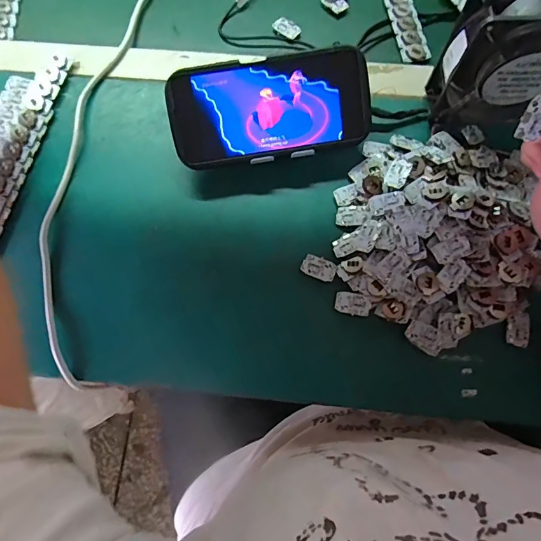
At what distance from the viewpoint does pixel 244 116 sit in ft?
1.180

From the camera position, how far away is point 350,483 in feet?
0.745

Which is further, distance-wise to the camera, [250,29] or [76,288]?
[250,29]

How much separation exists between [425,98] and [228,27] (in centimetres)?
22.8

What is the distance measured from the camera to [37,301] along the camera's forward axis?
357mm

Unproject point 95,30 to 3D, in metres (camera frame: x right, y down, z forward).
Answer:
(-0.191, -0.262, 0.444)

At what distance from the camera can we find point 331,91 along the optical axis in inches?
14.11

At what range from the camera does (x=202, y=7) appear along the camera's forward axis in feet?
1.508

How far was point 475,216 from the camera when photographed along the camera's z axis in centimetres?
33.8

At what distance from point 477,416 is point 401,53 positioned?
36.5 cm

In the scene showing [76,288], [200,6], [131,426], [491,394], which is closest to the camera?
[491,394]

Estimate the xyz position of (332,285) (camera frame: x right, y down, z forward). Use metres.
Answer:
(0.055, 0.013, 0.359)

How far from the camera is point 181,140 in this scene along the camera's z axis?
36.1 centimetres

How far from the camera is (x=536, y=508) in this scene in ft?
0.738

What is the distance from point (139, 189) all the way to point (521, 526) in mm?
387

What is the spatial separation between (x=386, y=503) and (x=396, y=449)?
77 millimetres

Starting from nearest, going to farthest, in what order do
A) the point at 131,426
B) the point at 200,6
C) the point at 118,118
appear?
the point at 118,118, the point at 200,6, the point at 131,426

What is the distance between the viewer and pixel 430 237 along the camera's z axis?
33.6cm

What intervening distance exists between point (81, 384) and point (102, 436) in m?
0.788

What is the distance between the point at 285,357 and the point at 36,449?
216 millimetres

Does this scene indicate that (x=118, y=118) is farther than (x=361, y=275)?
Yes

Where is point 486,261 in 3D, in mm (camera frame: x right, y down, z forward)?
(175, -7, 328)

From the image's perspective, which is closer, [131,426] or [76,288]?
[76,288]
